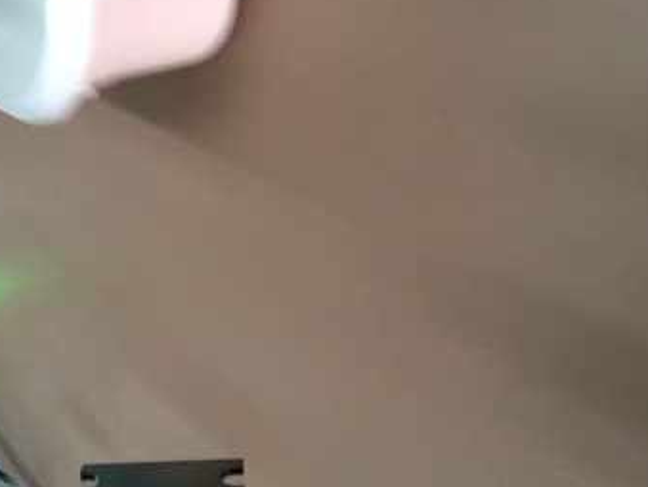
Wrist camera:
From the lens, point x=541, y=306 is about 40.0 cm away.
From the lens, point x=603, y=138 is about 36.3 cm away.
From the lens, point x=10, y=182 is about 72.4 cm away.
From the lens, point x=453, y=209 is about 41.9 cm away.
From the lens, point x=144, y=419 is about 67.3 cm away.
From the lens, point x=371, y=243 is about 46.0 cm away.
